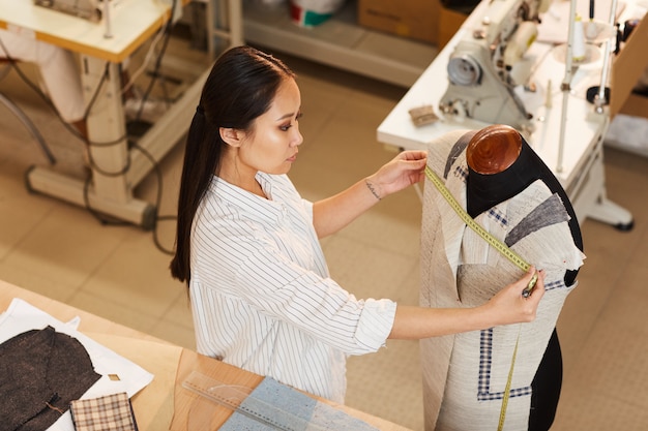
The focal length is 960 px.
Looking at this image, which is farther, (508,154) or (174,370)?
(174,370)

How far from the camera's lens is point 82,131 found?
3.77m

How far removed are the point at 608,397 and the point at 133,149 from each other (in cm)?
199

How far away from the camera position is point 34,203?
3.80m

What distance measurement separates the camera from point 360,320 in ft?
5.86

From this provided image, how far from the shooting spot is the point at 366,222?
12.2 feet

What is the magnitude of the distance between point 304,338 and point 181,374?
281mm

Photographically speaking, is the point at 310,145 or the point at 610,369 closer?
the point at 610,369

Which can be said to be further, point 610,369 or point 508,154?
point 610,369

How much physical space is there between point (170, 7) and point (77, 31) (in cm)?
34

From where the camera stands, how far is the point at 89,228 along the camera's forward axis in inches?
146

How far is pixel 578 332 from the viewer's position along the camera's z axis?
3.26 m

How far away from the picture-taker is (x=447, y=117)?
291cm

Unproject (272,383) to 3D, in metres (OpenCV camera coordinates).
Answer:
(-0.11, 0.36, 2.03)

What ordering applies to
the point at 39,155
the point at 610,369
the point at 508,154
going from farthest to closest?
the point at 39,155, the point at 610,369, the point at 508,154

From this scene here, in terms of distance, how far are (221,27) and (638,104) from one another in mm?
1867

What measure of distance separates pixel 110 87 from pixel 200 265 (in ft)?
5.45

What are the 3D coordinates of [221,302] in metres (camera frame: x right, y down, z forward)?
(-0.21, 0.18, 1.96)

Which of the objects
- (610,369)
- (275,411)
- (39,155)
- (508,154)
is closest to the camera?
(508,154)

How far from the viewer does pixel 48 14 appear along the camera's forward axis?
3.26 m

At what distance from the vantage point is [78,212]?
3.78 m

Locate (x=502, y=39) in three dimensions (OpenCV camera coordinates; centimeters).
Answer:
(52, -51, 278)

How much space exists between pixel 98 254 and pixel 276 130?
1.92m
